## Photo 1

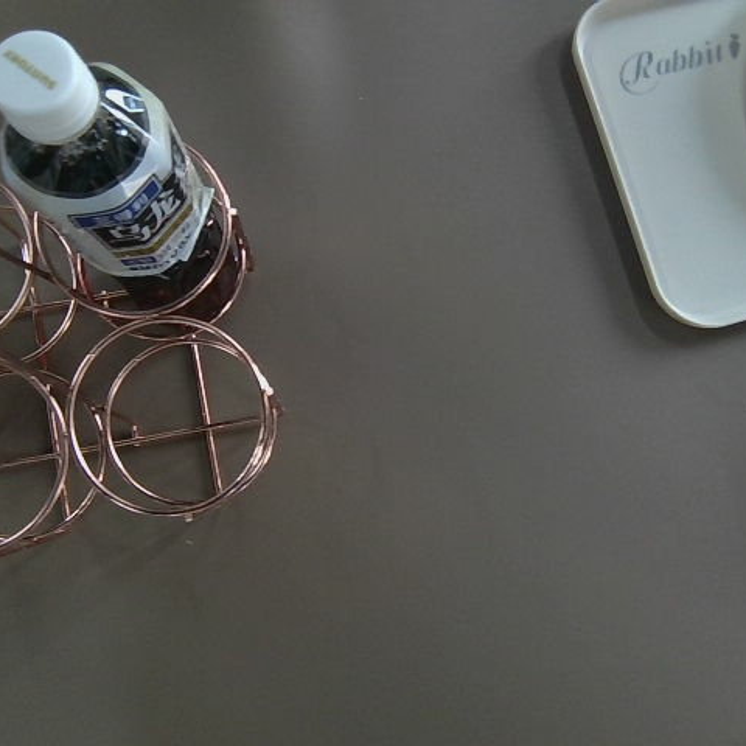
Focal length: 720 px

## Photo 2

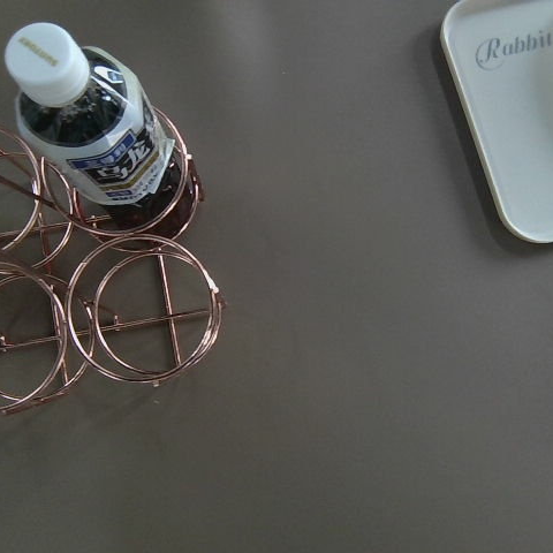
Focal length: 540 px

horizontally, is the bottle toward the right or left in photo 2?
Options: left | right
left
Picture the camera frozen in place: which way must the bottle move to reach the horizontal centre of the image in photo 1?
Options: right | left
right
